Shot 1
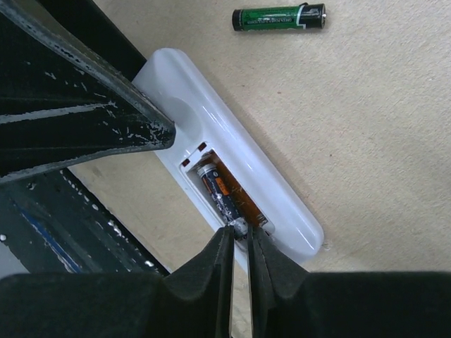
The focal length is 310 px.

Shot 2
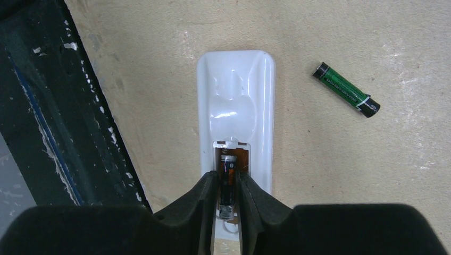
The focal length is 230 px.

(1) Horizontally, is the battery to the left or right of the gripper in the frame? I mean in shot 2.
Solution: right
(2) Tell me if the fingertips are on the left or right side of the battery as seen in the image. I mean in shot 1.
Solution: left
